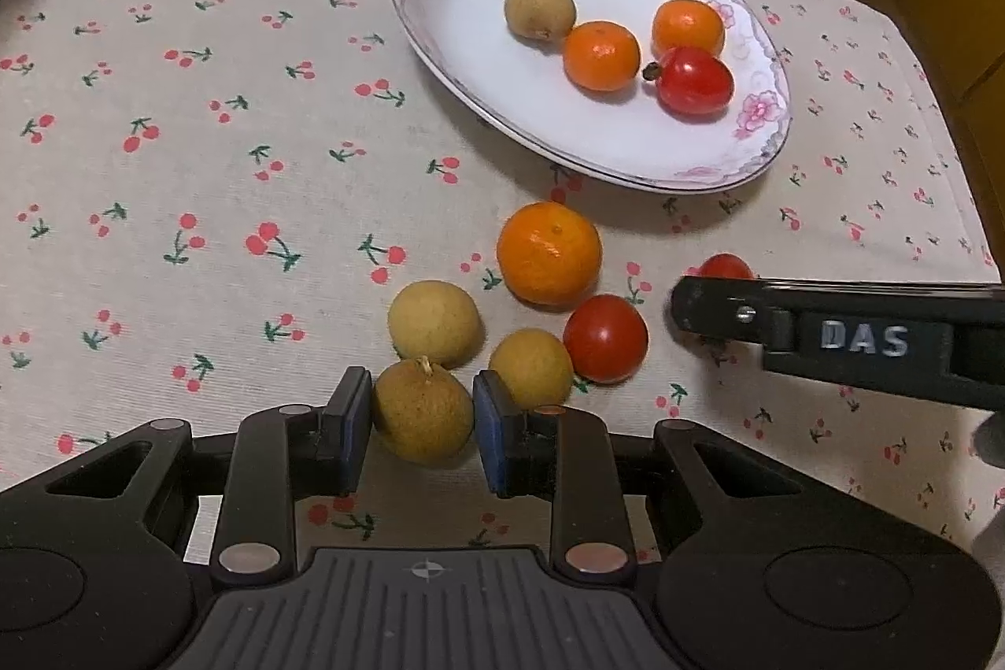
| direct distance the cherry-print tablecloth @ (154, 125)–the round tomato @ (607, 338) | 17.4 cm |
| width of the mandarin @ (548, 253) | 3.4 cm |
| distance from camera to the stemmed longan @ (423, 410) | 14.4 cm |
| sensor-to-cherry-print tablecloth @ (154, 125) distance | 20.0 cm |
| distance from camera to the round tomato @ (607, 338) | 17.2 cm |
